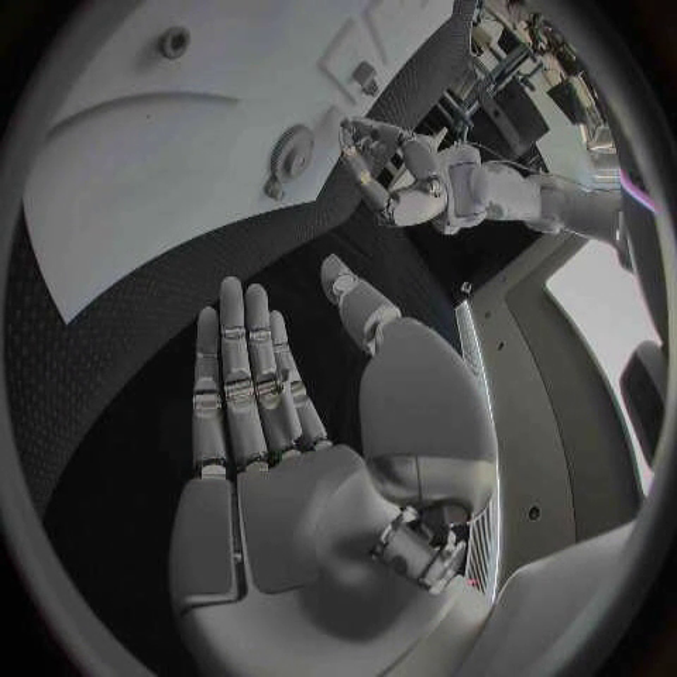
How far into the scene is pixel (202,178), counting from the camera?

around 110 millimeters

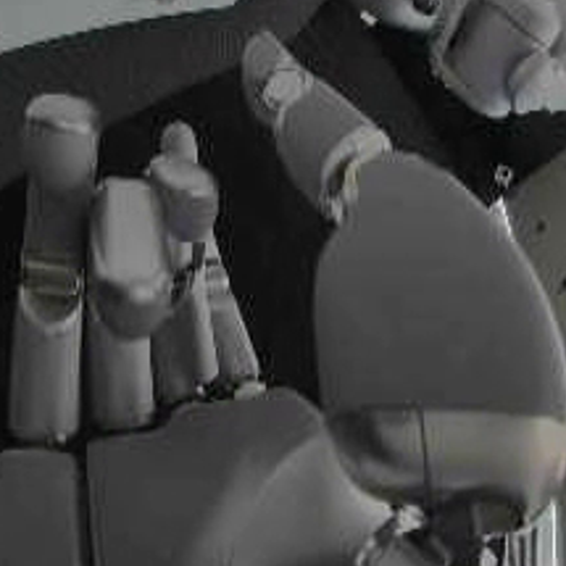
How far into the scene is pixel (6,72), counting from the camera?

around 149 millimeters

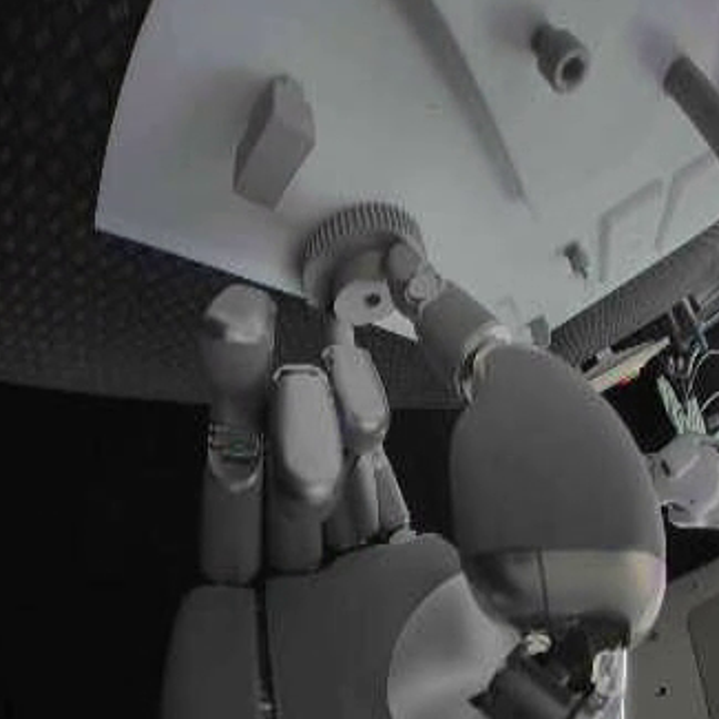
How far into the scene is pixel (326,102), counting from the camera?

around 79 millimeters

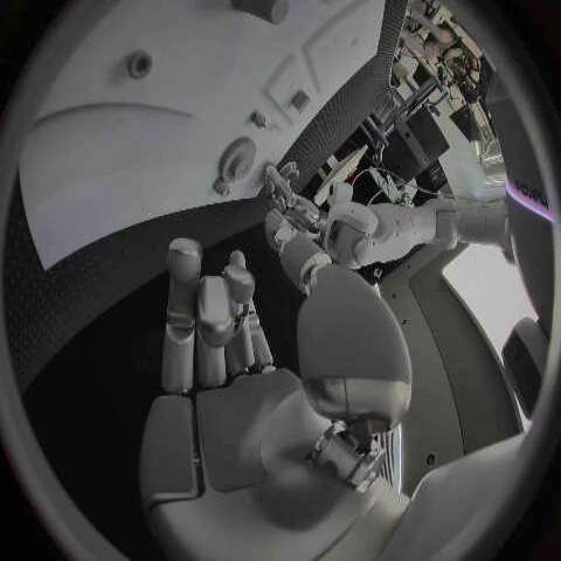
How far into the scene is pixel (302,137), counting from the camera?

around 294 millimeters

